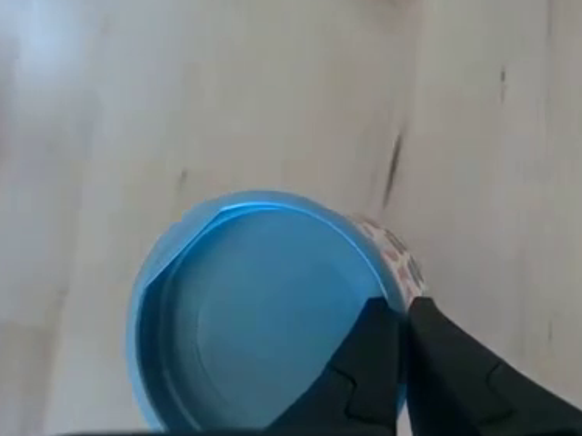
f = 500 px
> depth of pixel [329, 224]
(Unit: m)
~0.106 metres
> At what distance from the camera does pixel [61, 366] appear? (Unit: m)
~0.227 metres
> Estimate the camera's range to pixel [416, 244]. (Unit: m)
~0.181 metres
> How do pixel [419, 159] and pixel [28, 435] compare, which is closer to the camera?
pixel [419, 159]
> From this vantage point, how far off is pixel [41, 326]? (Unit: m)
~0.233 metres
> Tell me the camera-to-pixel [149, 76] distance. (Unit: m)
~0.232 metres
